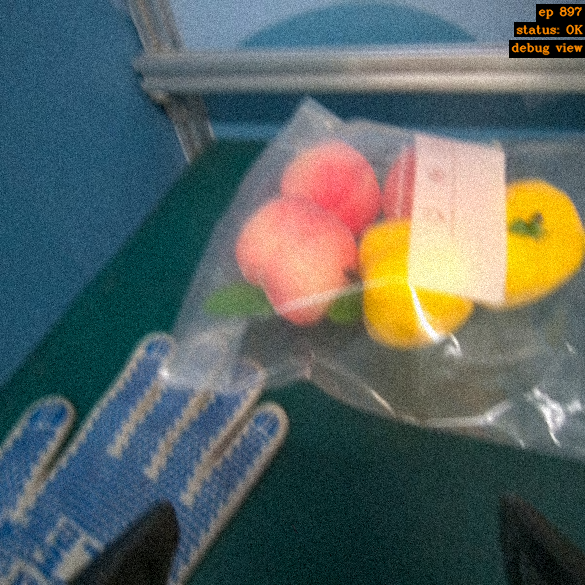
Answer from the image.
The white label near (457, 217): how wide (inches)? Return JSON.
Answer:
{"answer_in": 1.9}
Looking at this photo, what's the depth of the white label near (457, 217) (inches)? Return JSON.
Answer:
{"answer_in": 6.4}
